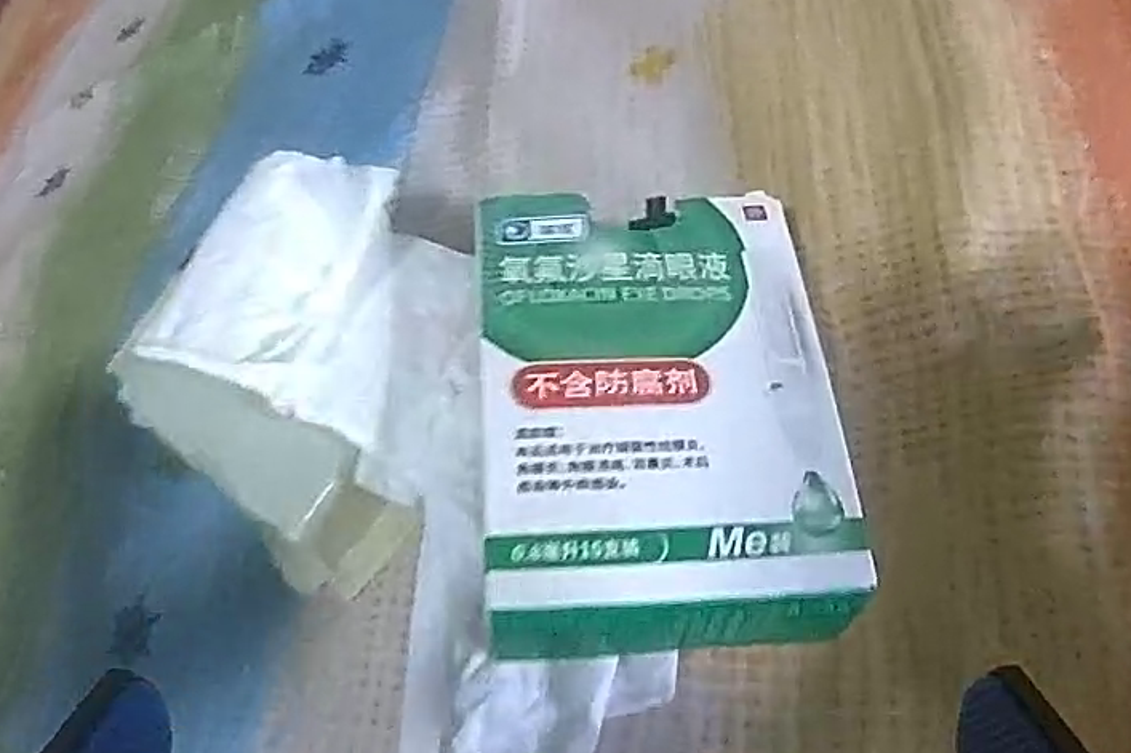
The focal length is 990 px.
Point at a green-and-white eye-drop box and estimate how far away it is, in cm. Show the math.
Pixel: (667, 419)
Endpoints: (479, 429), (842, 418)
Size in the image = √((842 − 479)² + (429 − 418)²) = 363 px
True size ≈ 7.0 cm
Depth = focal length × true size ÷ size in the image = 990 × 7.0 ÷ 363 = 19.1 cm
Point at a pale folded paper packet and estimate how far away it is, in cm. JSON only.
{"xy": [269, 387], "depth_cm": 20.7}
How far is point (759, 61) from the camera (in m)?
0.26
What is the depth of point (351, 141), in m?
0.33
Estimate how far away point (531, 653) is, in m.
0.17
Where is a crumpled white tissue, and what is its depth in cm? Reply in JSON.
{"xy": [525, 739], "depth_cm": 17.6}
